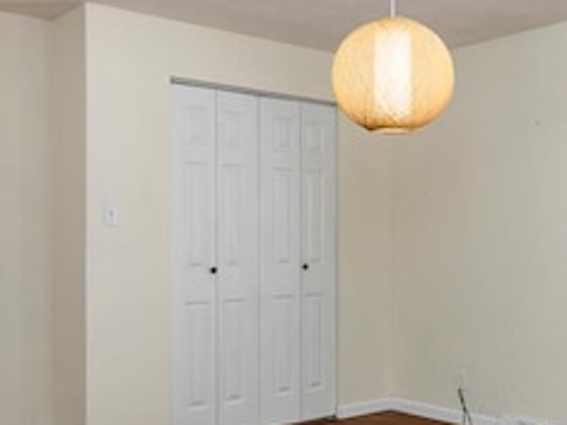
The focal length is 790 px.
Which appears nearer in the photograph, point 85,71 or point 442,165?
point 85,71

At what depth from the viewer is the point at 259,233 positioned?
521 centimetres

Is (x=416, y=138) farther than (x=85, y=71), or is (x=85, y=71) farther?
(x=416, y=138)

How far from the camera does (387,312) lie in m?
5.78

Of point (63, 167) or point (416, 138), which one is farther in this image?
point (416, 138)

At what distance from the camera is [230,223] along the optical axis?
510cm

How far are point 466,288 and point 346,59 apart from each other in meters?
2.93

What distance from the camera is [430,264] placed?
5489mm

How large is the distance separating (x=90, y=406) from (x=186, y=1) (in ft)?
7.48

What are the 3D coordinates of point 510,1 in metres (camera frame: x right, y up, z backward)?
(1.25, 1.15, -4.23)

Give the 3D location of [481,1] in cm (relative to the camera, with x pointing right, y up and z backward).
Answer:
(109, 115, -423)

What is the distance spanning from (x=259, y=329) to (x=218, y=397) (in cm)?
51

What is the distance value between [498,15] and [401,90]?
2.26 metres

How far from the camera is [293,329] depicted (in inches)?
211

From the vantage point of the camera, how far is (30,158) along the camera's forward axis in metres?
4.83

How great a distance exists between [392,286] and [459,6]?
7.41 feet

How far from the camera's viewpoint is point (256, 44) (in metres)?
5.14

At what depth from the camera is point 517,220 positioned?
192 inches

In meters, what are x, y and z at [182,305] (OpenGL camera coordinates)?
(-0.60, -0.57, -4.89)

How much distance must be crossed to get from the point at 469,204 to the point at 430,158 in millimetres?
489

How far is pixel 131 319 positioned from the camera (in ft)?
15.1
